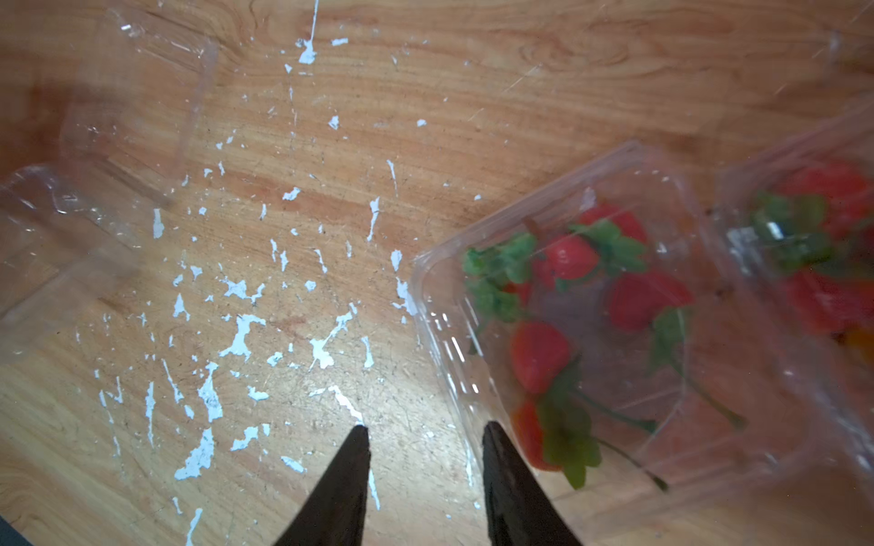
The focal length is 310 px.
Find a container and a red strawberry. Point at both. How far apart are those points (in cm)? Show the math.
Container: pixel (599, 289), depth ≈ 13.1 cm
Red strawberry: pixel (642, 294), depth ≈ 12.7 cm
Difference in the image plane ≈ 1.6 cm
Depth difference = 13.1 - 12.7 = 0.4 cm
Straight-line distance = √(difference in the image plane² + depth difference²) = √(1.6² + 0.4²) = 1.6 cm
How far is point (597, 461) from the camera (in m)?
0.128
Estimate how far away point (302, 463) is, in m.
0.163
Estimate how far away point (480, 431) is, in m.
0.141
